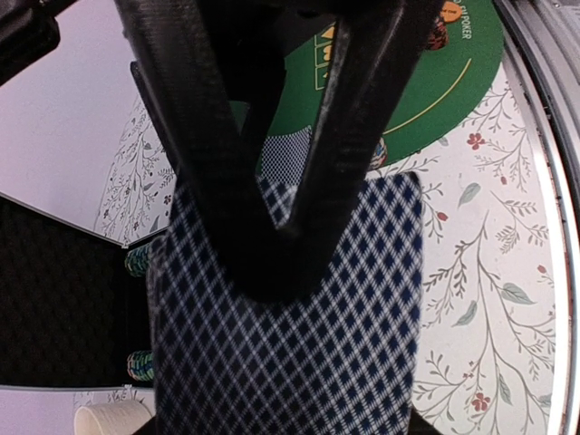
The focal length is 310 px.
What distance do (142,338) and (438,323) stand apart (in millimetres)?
343

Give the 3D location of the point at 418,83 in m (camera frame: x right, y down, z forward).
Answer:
(0.147, -0.146, 0.307)

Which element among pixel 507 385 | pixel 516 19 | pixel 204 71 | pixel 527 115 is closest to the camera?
pixel 204 71

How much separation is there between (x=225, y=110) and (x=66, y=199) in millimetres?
610

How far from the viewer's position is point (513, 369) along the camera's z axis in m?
0.182

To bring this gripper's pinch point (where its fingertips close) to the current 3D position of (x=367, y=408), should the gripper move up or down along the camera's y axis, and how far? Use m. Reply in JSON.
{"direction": "up", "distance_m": 0.017}

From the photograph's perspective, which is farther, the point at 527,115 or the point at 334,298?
the point at 527,115

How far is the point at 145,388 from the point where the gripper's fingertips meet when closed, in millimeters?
320

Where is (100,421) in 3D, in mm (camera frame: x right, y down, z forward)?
(-223, 248, 263)

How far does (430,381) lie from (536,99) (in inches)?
11.79

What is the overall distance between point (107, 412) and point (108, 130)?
54.7cm

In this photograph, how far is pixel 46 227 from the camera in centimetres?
29.4

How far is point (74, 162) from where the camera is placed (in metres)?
0.508

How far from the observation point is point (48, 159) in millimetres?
456

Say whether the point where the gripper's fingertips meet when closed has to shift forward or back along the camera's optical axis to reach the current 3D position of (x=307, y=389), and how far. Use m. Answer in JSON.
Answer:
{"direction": "back", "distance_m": 0.045}

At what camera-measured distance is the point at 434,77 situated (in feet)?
0.979

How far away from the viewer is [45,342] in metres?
0.248

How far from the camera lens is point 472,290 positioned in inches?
8.73

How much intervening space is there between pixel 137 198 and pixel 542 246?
559 millimetres

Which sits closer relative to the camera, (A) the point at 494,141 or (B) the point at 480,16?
(A) the point at 494,141

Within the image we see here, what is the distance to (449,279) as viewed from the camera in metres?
0.234

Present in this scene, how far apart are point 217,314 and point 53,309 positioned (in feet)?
1.157

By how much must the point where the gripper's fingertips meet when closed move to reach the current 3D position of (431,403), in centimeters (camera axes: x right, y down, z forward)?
(12.0, 10.6, 11.1)

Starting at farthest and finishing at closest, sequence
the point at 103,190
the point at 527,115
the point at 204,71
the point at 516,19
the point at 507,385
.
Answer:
1. the point at 103,190
2. the point at 516,19
3. the point at 527,115
4. the point at 507,385
5. the point at 204,71

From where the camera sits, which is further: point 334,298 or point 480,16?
point 480,16

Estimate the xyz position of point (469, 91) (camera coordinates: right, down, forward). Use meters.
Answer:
(0.195, -0.131, 0.273)

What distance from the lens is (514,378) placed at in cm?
17.8
